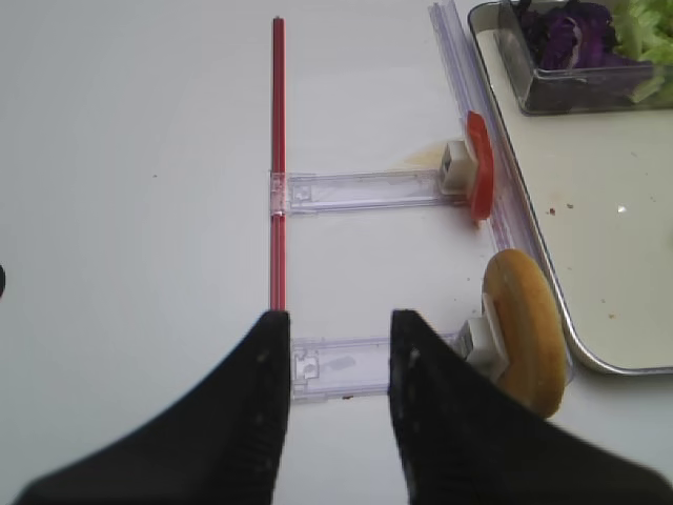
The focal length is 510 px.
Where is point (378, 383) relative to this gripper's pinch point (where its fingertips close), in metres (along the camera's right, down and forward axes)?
(0.024, 0.066, 0.193)

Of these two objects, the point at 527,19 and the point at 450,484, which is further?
the point at 527,19

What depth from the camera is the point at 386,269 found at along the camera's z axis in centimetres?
35.7

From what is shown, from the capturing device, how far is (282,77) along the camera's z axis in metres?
0.464

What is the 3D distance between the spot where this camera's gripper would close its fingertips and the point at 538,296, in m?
0.150

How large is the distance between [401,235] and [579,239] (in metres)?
0.124

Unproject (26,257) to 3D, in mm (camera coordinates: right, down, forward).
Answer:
(-221, 20, 370)

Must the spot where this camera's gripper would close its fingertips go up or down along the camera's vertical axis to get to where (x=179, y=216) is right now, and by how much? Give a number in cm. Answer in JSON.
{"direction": "up", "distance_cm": 3.7}

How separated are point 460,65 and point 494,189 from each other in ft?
0.515

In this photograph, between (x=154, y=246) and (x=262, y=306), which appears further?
(x=154, y=246)

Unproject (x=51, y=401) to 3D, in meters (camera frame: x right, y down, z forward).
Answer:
(-0.174, 0.105, 0.315)

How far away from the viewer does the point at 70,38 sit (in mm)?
497

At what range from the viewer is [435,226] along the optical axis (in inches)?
14.75

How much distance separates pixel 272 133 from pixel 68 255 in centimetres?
17.9

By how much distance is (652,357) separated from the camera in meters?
0.318

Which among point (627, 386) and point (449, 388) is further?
point (627, 386)

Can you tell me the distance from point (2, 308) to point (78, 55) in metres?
0.256

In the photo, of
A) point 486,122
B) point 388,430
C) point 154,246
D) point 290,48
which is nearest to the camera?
point 388,430

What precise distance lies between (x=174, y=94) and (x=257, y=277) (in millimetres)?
202

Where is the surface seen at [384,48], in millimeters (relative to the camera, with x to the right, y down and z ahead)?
(44, -169, 485)

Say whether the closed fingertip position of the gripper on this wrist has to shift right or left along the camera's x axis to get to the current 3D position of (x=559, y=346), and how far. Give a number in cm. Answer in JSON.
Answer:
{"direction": "right", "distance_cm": 9.7}

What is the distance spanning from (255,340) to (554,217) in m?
0.325

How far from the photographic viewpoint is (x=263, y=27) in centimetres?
50.0

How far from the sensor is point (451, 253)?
36.3 cm

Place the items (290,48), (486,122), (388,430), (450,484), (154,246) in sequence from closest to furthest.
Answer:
(450,484) < (388,430) < (154,246) < (486,122) < (290,48)

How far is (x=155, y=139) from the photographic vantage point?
42.7 centimetres

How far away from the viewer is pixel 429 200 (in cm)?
38.8
